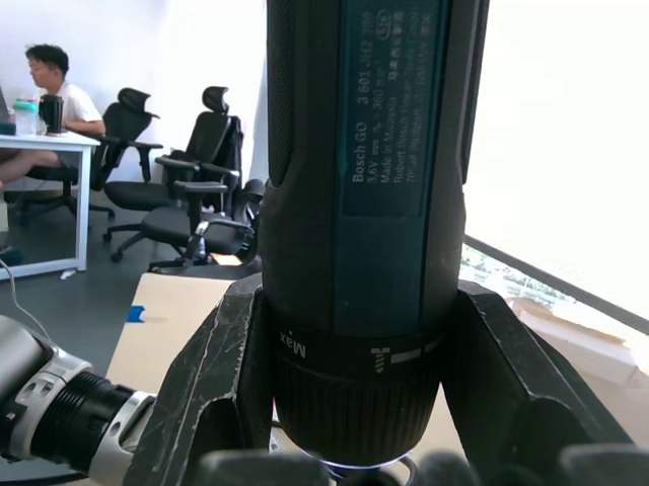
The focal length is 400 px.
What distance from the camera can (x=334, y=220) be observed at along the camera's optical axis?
0.209 feet

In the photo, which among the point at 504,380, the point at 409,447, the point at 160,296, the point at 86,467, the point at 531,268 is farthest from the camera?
the point at 531,268

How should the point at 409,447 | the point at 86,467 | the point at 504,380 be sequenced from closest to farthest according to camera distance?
1. the point at 504,380
2. the point at 409,447
3. the point at 86,467

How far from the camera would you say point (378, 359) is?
7.1 centimetres

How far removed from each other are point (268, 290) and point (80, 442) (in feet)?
0.916

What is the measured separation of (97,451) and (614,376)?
2.340ft

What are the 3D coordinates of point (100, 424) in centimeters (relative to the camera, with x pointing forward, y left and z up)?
(27.3, 15.6, -12.7)

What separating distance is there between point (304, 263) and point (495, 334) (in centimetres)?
3.4

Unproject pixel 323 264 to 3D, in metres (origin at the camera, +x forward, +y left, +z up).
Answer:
(0.066, 0.000, -0.004)

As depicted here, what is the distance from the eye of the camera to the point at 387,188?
0.204 ft

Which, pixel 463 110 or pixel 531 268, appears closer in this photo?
pixel 463 110

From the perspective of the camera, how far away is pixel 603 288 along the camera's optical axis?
0.843 metres

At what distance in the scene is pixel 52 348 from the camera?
0.996 ft

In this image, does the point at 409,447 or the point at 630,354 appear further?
the point at 630,354

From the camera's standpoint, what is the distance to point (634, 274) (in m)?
0.803

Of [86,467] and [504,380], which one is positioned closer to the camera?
[504,380]

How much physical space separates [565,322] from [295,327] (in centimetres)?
73.1

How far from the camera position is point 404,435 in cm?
8.2

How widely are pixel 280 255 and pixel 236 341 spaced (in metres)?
0.016

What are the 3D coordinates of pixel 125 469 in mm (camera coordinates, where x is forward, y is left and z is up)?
(266, 135, -154)

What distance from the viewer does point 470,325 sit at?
0.241ft

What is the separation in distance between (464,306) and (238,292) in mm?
45

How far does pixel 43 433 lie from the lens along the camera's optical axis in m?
0.270
